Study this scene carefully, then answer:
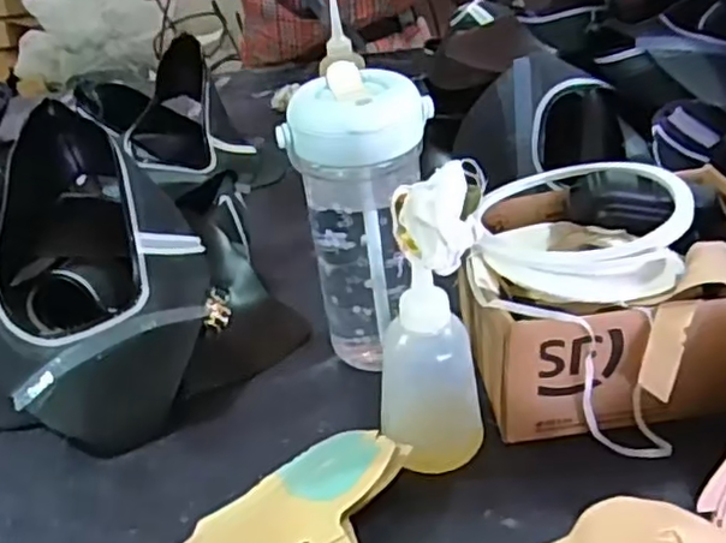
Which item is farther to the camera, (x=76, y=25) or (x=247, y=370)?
(x=76, y=25)

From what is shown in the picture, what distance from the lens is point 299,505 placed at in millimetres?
427

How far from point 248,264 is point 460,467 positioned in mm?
290

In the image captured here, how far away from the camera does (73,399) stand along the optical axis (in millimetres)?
523

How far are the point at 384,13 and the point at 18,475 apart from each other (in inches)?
35.95

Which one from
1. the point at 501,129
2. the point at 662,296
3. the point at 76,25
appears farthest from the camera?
the point at 76,25

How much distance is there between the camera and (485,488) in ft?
1.53

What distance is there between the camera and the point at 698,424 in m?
0.48

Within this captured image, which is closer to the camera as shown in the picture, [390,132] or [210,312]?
[390,132]

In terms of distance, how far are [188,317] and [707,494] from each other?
0.37 meters

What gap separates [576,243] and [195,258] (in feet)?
1.03

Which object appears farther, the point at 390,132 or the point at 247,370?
the point at 247,370

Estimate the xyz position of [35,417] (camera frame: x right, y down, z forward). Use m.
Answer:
(-0.234, 0.104, 0.527)

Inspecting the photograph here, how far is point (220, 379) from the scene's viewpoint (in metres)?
0.56

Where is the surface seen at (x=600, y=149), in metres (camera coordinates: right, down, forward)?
(0.223, -0.115, 0.695)

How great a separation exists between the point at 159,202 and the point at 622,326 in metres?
0.39

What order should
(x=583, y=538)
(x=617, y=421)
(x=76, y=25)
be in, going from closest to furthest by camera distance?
(x=583, y=538)
(x=617, y=421)
(x=76, y=25)

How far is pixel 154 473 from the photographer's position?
0.51 metres

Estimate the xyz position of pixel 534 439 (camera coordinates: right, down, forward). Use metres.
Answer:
(0.112, 0.110, 0.484)

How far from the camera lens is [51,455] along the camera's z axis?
1.715 ft

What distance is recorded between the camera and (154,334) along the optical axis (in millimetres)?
547

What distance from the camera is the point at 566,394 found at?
1.522 ft

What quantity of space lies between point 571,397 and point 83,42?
227.6 centimetres
